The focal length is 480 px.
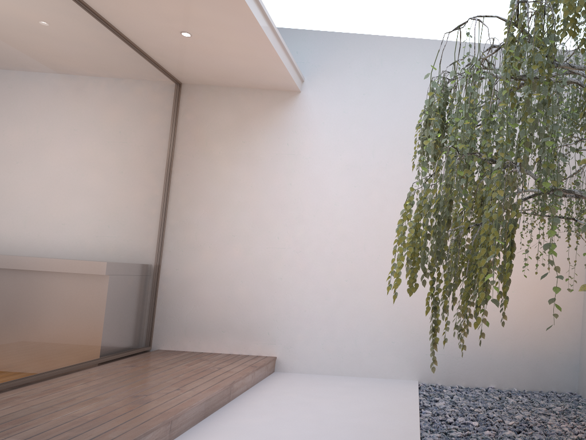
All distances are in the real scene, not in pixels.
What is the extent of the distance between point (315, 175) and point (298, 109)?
0.65 meters

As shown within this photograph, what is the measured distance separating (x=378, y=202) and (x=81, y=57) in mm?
2405

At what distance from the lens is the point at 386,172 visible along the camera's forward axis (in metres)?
4.48

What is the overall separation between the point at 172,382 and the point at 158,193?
189 cm

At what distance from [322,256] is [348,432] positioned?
1968 mm

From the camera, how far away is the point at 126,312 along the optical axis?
4438 mm

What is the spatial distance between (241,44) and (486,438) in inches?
131

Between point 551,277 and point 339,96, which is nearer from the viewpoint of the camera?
point 551,277

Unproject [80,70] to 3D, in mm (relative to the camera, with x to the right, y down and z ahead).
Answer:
(-1363, -977, 3786)

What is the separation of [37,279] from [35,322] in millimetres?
270

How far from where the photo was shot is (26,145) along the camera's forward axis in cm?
339

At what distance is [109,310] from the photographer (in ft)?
13.8

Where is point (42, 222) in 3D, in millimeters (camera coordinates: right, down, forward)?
(-1492, 33, 3536)

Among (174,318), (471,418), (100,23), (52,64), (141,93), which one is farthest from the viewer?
(174,318)

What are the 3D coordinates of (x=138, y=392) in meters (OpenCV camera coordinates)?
(-0.89, 1.05, 3.22)

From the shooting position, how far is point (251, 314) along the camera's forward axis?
15.2 ft

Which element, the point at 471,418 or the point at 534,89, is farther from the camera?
the point at 471,418

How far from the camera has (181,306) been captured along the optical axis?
15.7ft

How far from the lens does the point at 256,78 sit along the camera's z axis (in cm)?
463

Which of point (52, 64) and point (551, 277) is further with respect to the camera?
point (551, 277)

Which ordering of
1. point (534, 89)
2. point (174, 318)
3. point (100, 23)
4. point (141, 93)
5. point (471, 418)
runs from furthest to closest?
point (174, 318) > point (141, 93) > point (100, 23) > point (471, 418) > point (534, 89)

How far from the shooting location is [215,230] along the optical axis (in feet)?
15.8

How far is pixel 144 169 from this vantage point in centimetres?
457
